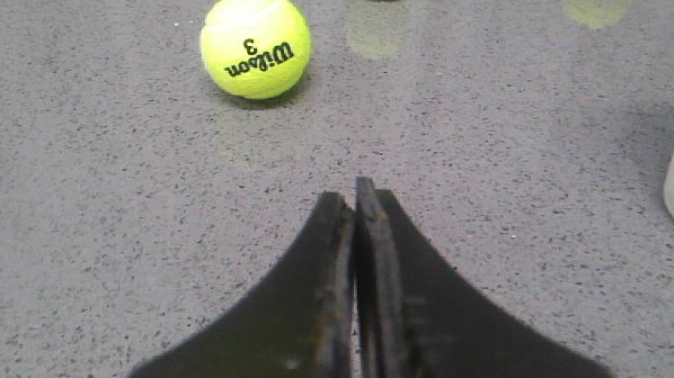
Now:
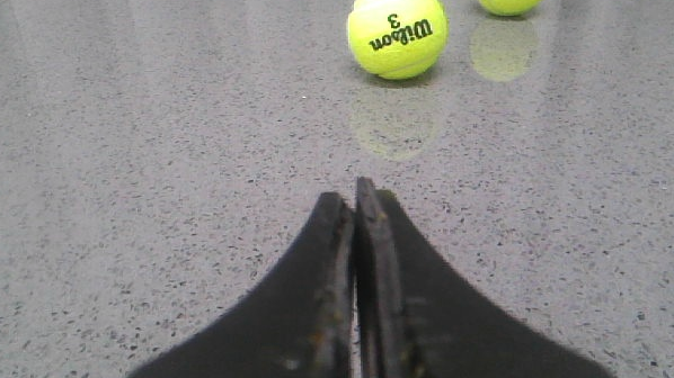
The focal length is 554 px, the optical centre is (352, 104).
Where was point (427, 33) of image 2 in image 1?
[288, 56]
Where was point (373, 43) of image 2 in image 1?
[229, 69]
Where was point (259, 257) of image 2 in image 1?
out of view
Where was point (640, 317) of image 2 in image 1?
out of view
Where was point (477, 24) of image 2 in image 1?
[348, 7]
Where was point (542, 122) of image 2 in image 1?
[407, 151]
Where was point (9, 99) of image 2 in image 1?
out of view
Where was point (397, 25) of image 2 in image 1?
[254, 51]
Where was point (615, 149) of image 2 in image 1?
[473, 185]
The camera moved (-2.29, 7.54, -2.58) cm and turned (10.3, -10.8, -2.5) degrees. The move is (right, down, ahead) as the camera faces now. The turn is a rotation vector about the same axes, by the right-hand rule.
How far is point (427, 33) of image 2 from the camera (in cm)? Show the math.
Same point in image 1: (288, 56)
Lens distortion: small
With the camera's turn undone = (288, 56) rotated by (-10.3, 10.8, 2.5) degrees = (393, 156)
Disparity in y = 156 - 33 = 123 px
Pixels from centre = 156 - 104 = 52 px
Depth = (focal length · move down - pixels from centre · move ahead) / disparity = (554 · 7.54 - 52 · (-2.58)) / 123 = (4177.16 - (-134.16)) / 123 = 4311.32 / 123 = 35.1 cm
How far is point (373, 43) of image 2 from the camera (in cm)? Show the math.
Same point in image 1: (229, 69)
Lens distortion: small
With the camera's turn undone = (229, 69) rotated by (-10.3, 10.8, 2.5) degrees = (335, 166)
Disparity in y = 166 - 43 = 123 px
Pixels from centre = 166 - 104 = 62 px
Depth = (focal length · move down - pixels from centre · move ahead) / disparity = (554 · 7.54 - 62 · (-2.58)) / 123 = (4177.16 - (-159.96)) / 123 = 4337.12 / 123 = 35.3 cm
